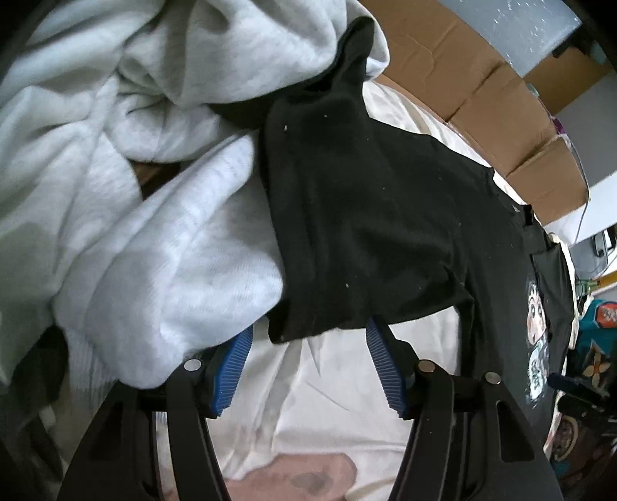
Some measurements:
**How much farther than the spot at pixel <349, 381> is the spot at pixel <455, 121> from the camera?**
The spot at pixel <455, 121> is farther by 8.5 inches.

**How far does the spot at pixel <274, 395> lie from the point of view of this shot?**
I'd estimate 4.7 inches.

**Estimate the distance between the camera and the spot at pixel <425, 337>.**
It's 6.4 inches away.

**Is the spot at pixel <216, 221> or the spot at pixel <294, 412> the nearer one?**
It's the spot at pixel <216, 221>.

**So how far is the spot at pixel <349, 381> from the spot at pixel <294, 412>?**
~1.6 inches

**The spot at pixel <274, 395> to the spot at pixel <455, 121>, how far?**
20.9 inches

